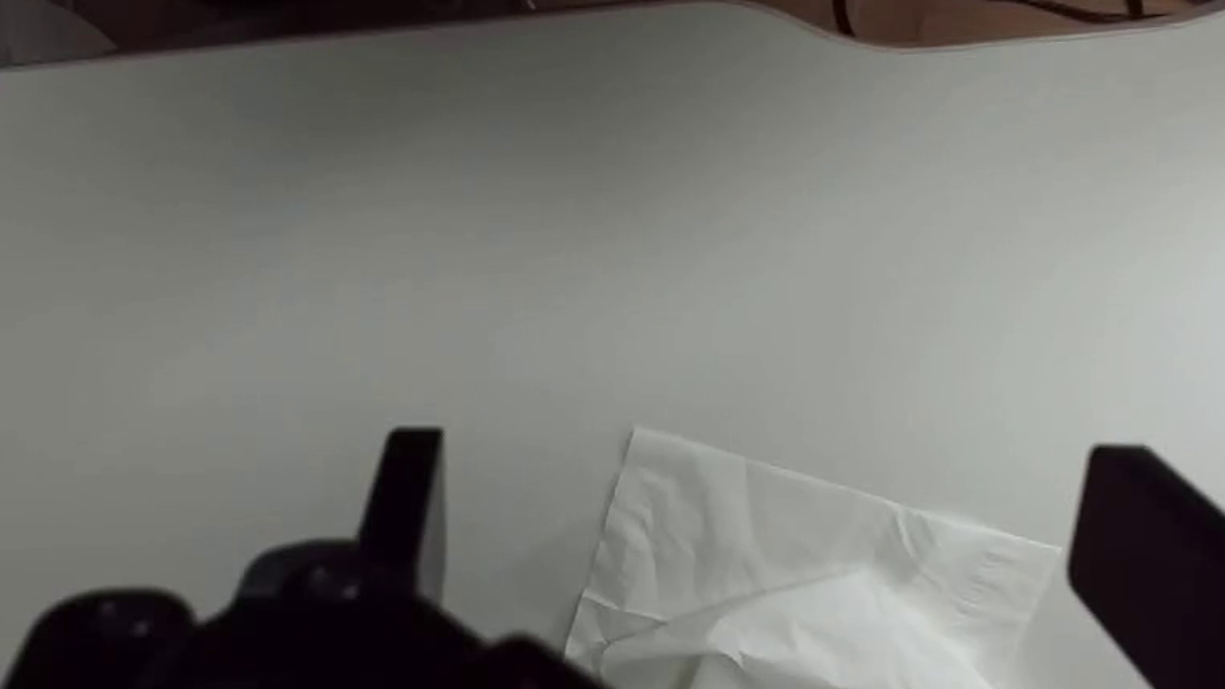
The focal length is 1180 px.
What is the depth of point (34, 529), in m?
0.644
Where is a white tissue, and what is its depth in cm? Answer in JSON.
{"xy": [800, 604], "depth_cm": 57.5}
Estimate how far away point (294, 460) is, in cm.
60.8
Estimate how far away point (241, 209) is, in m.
0.566
